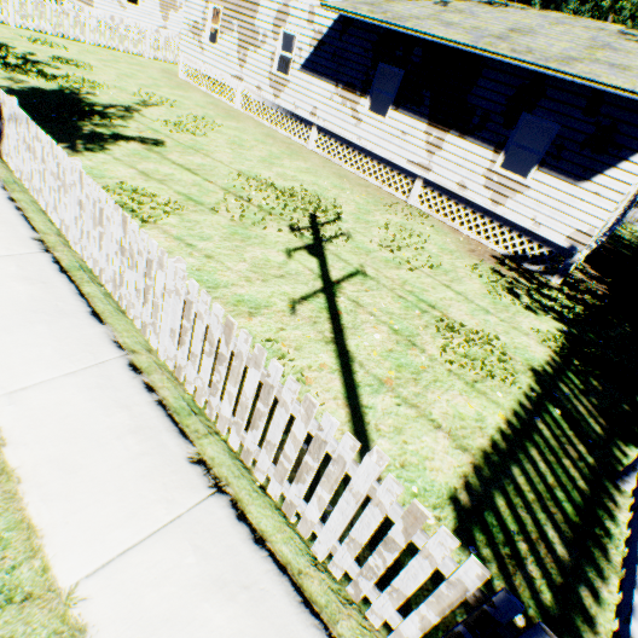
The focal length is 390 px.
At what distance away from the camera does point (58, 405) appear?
3484 millimetres

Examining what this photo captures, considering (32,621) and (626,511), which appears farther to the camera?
(626,511)

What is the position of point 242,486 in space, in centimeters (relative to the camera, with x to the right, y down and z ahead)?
(-65, 141, 341)

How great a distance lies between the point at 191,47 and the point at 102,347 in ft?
65.0

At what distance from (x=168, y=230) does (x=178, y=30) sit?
106 ft

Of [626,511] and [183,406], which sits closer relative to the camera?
[183,406]

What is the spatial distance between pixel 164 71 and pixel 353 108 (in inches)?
501

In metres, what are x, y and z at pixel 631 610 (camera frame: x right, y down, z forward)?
(2.47, 2.30, 3.21)

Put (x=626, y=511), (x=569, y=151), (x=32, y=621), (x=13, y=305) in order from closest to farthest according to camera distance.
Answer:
(x=32, y=621) → (x=13, y=305) → (x=626, y=511) → (x=569, y=151)

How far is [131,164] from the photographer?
8.45 m

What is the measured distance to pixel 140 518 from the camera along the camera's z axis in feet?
9.82

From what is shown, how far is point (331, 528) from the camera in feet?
9.82

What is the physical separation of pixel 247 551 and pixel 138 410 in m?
1.59

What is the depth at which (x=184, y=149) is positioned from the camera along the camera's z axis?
34.2 feet

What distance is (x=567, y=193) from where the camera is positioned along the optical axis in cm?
976

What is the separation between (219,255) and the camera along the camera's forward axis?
6.49 metres

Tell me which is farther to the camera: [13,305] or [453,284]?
[453,284]

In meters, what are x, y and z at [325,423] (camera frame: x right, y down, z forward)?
(0.05, 0.71, 2.73)

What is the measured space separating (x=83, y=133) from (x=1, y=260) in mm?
6099

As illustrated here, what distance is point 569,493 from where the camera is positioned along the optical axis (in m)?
4.62

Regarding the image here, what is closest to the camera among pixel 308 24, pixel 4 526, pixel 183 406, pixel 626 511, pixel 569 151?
pixel 4 526

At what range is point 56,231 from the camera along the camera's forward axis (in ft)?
18.2

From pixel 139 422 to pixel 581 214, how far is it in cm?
1096
